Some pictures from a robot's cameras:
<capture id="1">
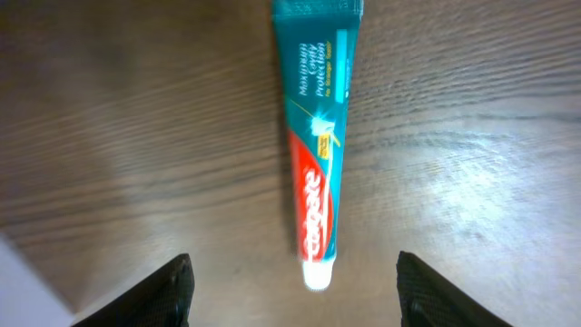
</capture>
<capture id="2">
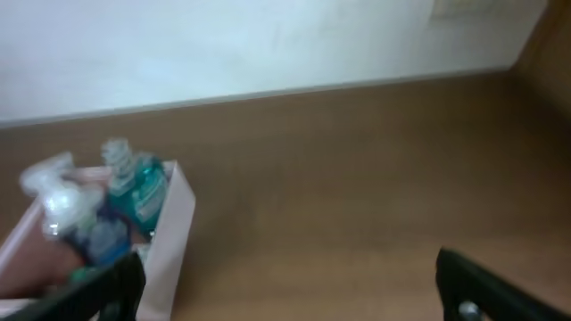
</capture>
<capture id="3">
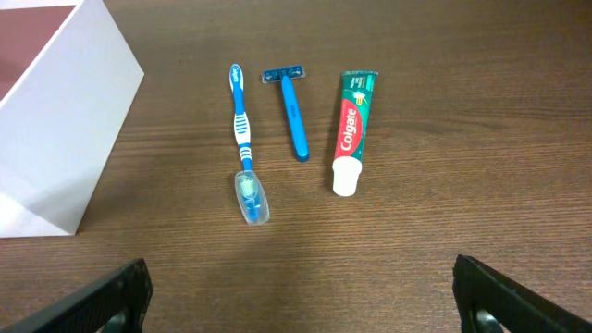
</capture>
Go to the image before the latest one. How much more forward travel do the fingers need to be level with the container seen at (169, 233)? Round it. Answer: About 23 centimetres along the axis.
